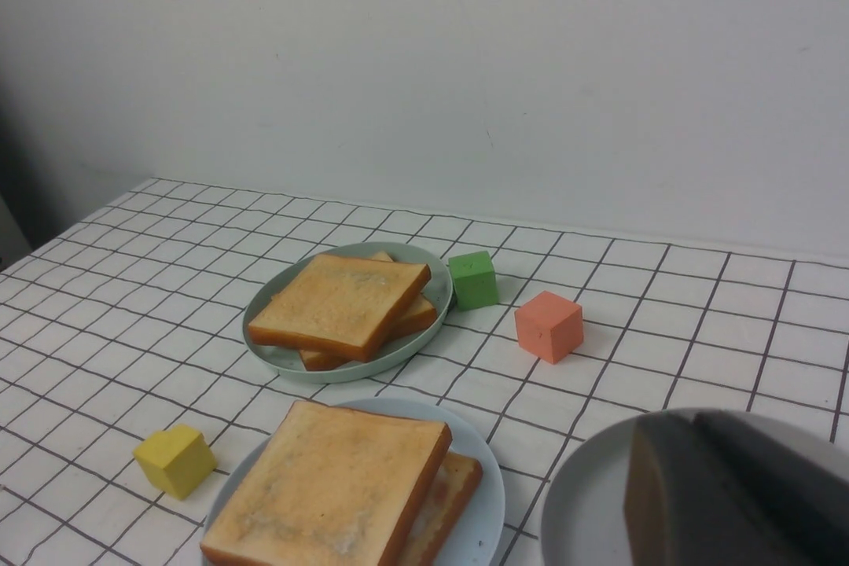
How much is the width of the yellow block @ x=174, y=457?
2 in

